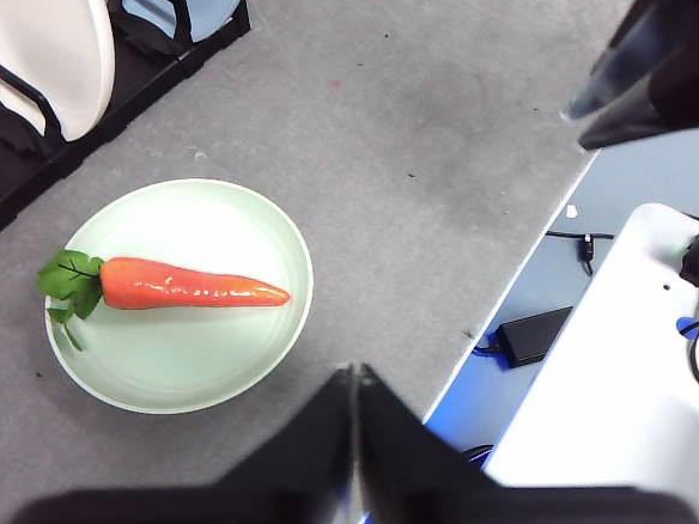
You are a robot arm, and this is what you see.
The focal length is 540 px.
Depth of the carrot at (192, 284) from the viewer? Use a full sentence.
The depth of the carrot at (192, 284) is 407 mm.
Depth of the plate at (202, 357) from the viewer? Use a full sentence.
The depth of the plate at (202, 357) is 421 mm.
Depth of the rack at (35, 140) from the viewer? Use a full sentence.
The depth of the rack at (35, 140) is 493 mm.
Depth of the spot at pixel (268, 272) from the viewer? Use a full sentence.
The depth of the spot at pixel (268, 272) is 449 mm.
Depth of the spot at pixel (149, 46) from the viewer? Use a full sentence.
The depth of the spot at pixel (149, 46) is 541 mm.
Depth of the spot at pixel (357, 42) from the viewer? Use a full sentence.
The depth of the spot at pixel (357, 42) is 588 mm.
